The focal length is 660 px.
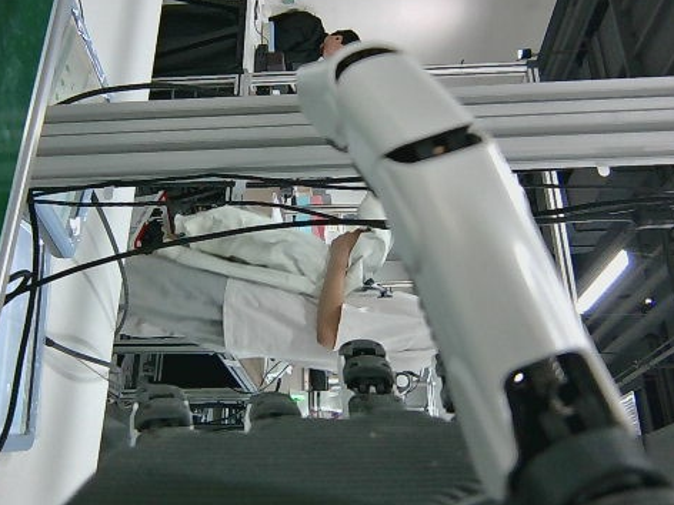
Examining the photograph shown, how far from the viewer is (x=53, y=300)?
3.088 feet

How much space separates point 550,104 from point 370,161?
1.107 ft

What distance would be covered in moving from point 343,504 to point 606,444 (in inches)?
1.68

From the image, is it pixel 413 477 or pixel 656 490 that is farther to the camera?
pixel 413 477

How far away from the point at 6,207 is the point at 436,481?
0.940 ft

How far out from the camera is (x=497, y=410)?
0.367ft

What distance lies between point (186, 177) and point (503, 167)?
0.39m

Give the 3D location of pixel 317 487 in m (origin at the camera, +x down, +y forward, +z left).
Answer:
(0.040, 0.115, 0.003)

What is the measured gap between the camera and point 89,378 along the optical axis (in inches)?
41.81

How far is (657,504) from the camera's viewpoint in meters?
0.10

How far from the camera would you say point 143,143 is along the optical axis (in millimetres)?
481

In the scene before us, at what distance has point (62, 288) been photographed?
0.97 m

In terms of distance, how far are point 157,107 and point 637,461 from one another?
0.46 m

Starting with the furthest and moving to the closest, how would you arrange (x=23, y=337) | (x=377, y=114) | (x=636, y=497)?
1. (x=23, y=337)
2. (x=377, y=114)
3. (x=636, y=497)

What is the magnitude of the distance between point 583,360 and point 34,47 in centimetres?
35.4

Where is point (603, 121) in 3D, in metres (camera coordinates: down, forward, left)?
(-0.093, 0.476, -0.188)

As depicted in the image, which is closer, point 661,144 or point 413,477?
point 413,477

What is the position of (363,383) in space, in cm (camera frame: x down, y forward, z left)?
(4.8, 24.5, -1.0)

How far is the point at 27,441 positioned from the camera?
2.618ft

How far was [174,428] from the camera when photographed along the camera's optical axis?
0.20 metres

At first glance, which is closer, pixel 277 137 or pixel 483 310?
pixel 483 310

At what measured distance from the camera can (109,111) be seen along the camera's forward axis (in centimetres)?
49.6

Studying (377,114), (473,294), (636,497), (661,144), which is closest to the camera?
(636,497)
